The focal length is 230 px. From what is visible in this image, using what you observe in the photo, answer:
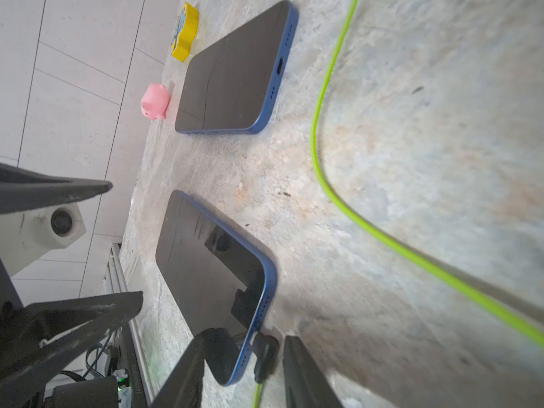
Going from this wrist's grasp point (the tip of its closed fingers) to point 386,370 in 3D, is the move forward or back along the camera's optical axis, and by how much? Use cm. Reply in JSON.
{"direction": "back", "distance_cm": 1.8}

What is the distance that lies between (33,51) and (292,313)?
19.99 inches

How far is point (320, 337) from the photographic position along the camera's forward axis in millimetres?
90

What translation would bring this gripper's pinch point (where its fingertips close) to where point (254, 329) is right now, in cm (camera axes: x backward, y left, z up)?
(-2.0, -0.2, -0.3)

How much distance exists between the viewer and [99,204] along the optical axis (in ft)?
1.37

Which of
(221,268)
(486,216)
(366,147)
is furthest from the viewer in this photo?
(221,268)

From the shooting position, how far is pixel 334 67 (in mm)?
113

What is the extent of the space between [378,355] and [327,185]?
5.9 cm

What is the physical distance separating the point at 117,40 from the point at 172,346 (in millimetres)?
468

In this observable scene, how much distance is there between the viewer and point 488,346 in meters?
0.06

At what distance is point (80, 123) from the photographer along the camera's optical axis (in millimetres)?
372

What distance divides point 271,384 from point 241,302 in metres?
0.04

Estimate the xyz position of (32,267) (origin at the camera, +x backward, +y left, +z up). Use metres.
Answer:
(-0.372, 0.452, -0.111)

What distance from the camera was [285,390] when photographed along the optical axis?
0.10m

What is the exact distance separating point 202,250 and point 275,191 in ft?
0.23

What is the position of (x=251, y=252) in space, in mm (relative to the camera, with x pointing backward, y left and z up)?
(-121, 12, -25)

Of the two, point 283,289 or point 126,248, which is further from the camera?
point 126,248

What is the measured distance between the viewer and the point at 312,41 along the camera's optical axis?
126 mm

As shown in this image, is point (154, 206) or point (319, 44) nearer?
point (319, 44)

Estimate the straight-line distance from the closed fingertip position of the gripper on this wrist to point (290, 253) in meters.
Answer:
0.04

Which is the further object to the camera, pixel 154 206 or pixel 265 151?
pixel 154 206

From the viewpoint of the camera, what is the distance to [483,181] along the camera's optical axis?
6.9 cm

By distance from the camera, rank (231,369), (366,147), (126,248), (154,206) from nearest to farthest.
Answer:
(366,147)
(231,369)
(154,206)
(126,248)

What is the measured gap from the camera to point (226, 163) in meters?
0.17

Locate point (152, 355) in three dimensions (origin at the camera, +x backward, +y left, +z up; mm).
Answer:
(-202, 116, -136)

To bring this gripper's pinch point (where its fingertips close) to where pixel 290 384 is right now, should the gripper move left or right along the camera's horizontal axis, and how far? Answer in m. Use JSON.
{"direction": "right", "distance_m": 0.018}

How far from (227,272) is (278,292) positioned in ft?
0.12
